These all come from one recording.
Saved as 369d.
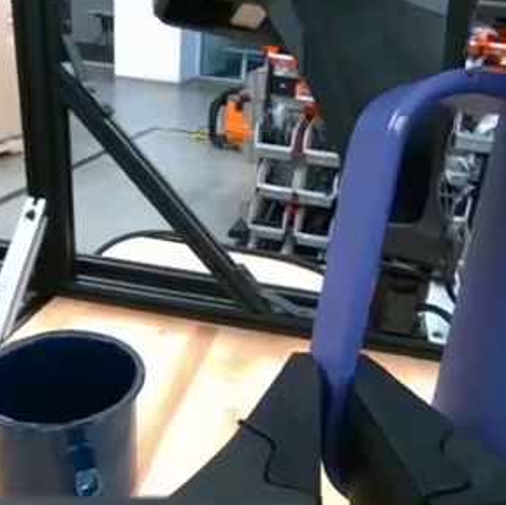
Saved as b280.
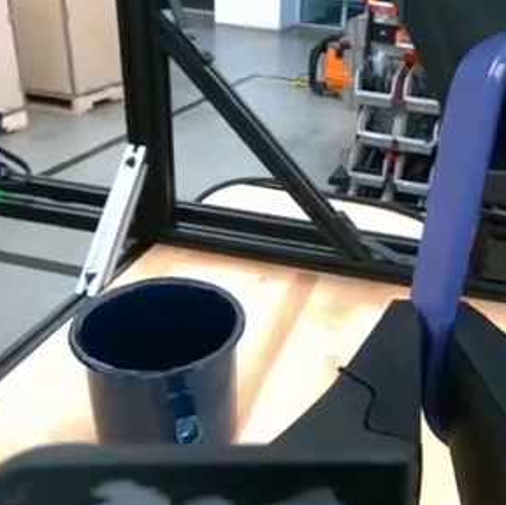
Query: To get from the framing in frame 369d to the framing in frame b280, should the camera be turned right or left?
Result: Left
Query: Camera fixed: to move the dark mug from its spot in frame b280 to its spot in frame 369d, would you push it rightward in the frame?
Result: No
